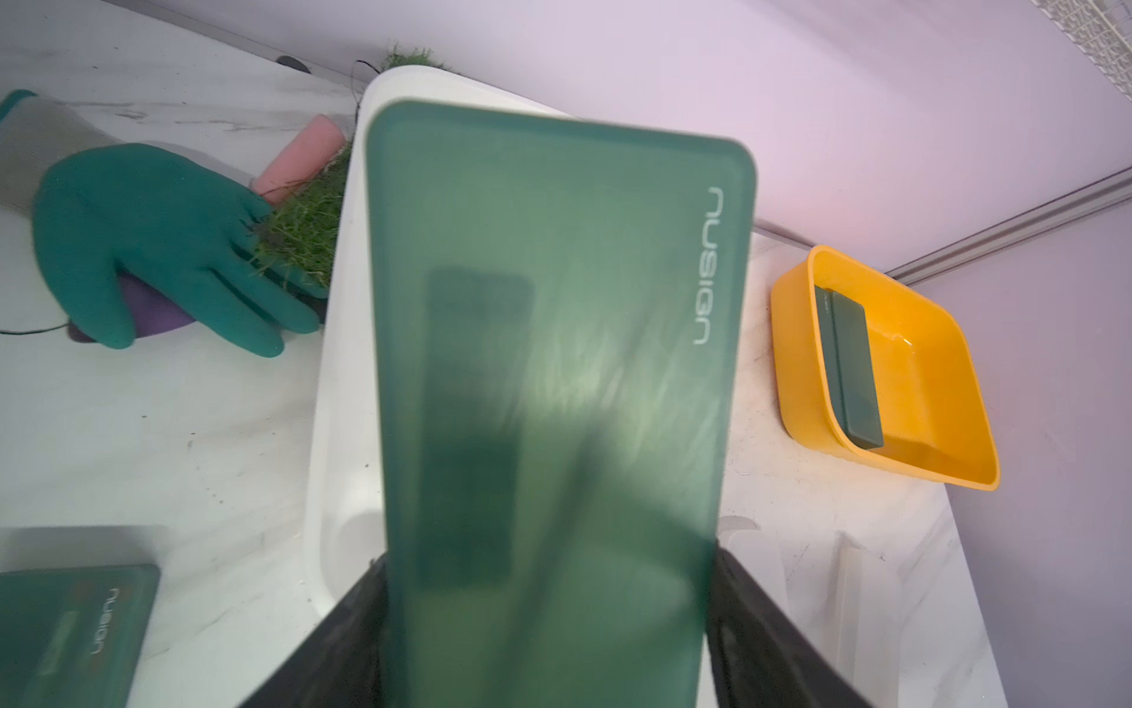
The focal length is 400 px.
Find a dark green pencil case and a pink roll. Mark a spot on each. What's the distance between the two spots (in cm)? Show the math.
Dark green pencil case: at (551, 368), depth ≈ 7.2 cm
Pink roll: at (300, 152), depth ≈ 30.5 cm
Offset across the image ≈ 24.4 cm
Depth offset = 30.5 - 7.2 = 23.3 cm
Distance = √(offset across the image² + depth offset²) = √(24.4² + 23.3²) = 33.7 cm
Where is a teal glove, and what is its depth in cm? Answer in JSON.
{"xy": [152, 246], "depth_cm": 25.3}
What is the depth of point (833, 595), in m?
0.44
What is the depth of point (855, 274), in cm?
52.6
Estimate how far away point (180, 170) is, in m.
0.27
